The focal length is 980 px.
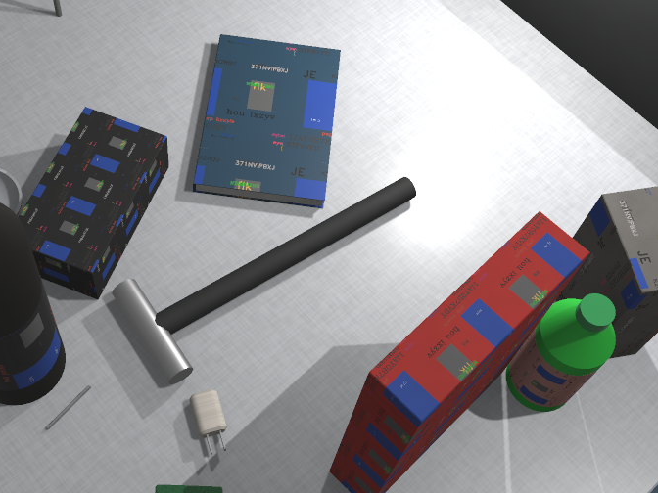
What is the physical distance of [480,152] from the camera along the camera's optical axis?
110.1 cm

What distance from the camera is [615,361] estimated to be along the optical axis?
39.21 inches

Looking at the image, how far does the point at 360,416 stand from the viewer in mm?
754

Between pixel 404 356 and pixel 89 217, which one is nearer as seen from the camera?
pixel 404 356

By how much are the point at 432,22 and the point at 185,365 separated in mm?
534

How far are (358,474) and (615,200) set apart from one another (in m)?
0.335

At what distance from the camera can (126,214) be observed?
37.62 inches

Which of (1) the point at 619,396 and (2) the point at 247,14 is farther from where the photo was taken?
(2) the point at 247,14

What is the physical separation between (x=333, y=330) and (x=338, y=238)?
0.322ft

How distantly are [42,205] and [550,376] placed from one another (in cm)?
50.5

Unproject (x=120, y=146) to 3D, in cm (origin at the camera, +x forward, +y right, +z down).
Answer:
(98.3, -21.1, -10.2)

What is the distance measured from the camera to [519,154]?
1.105 m

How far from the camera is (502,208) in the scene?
1068 mm

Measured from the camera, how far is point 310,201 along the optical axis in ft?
3.398

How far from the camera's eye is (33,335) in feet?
2.651

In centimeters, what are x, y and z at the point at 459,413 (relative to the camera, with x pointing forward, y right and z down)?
(91.5, 12.1, 15.5)

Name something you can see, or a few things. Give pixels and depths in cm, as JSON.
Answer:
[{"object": "box", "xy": [93, 200], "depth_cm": 95.0}, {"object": "hammer", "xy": [244, 279], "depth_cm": 96.7}]
